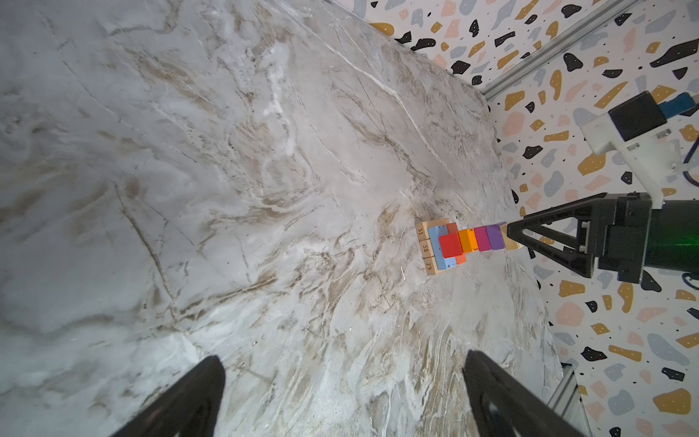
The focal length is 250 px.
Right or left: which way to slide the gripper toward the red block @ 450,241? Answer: right
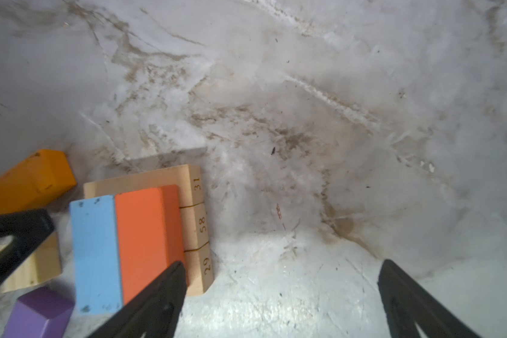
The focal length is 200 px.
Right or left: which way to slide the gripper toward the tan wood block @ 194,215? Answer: left
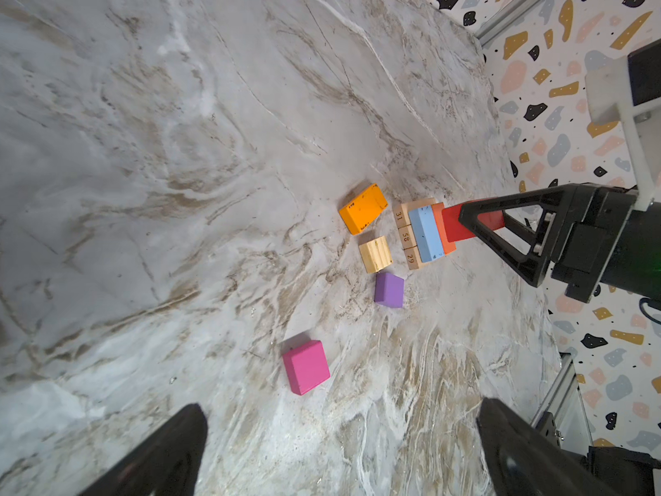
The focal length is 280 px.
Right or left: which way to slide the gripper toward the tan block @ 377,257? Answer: right
